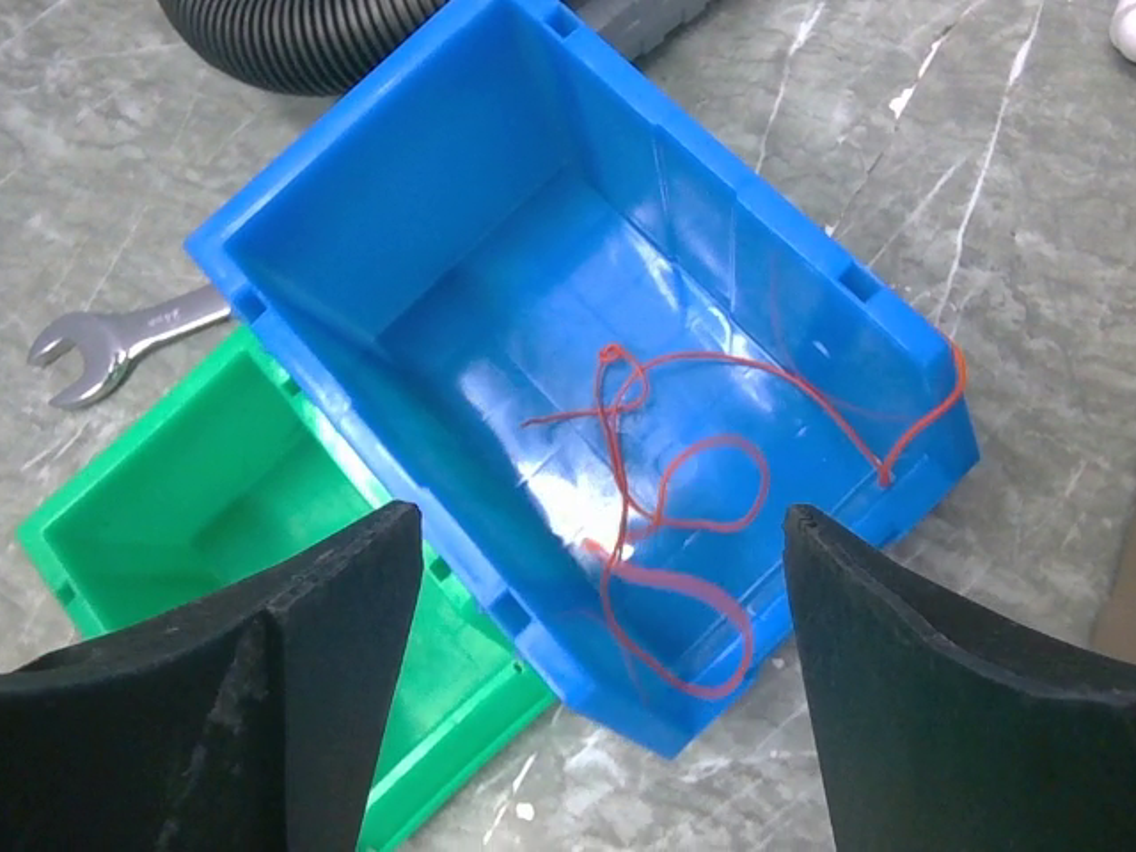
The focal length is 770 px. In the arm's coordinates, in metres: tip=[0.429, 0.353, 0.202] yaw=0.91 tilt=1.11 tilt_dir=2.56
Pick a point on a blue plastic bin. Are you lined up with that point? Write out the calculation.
Blue plastic bin: pixel (506, 220)
Spot straight below the gripper: (680, 567)
Offset right in the image ≈ -0.080 m
Offset up in the image ≈ 0.161 m
Image right, in the arm's axes = (cos(yaw), sin(yaw)) = (cos(0.91), sin(0.91)) = (0.614, 0.790)
Image up, in the arm's axes = (-sin(yaw), cos(yaw)) = (-0.790, 0.614)
Move = offset right × image right + offset up × image up = -0.080 × (0.614, 0.790) + 0.161 × (-0.790, 0.614) = (-0.176, 0.036) m
New position = tip + move = (0.429, 0.353) + (-0.176, 0.036) = (0.253, 0.389) m
Length of the move = √((-0.176)² + 0.036²) = 0.180 m
Lined up (within 0.02 m)? 0.180 ≥ 0.02, so no
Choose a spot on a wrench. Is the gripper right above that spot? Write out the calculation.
Wrench: pixel (114, 338)
Spot straight below the gripper: (680, 567)
Offset right in the image ≈ -0.278 m
Offset up in the image ≈ 0.111 m
Image right, in the arm's axes = (cos(yaw), sin(yaw)) = (cos(0.91), sin(0.91)) = (0.614, 0.790)
Image up, in the arm's axes = (-sin(yaw), cos(yaw)) = (-0.790, 0.614)
Move = offset right × image right + offset up × image up = -0.278 × (0.614, 0.790) + 0.111 × (-0.790, 0.614) = (-0.258, -0.151) m
New position = tip + move = (0.429, 0.353) + (-0.258, -0.151) = (0.171, 0.202) m
Length of the move = √((-0.258)² + (-0.151)²) = 0.299 m
Lined up (within 0.02 m)? 0.299 ≥ 0.02, so no
